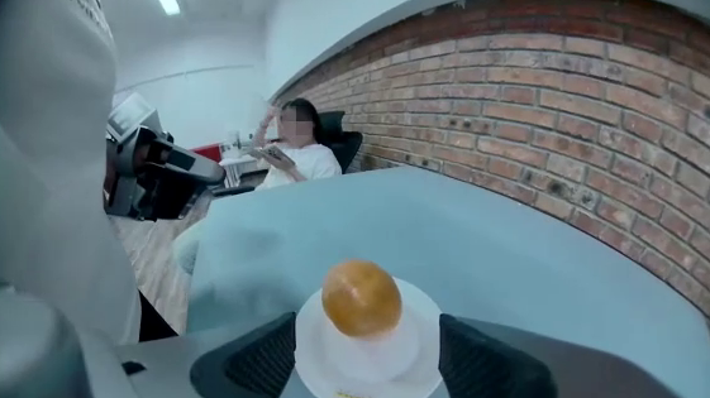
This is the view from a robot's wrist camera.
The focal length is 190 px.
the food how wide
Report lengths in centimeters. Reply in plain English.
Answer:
The food: about 6.5 centimetres.
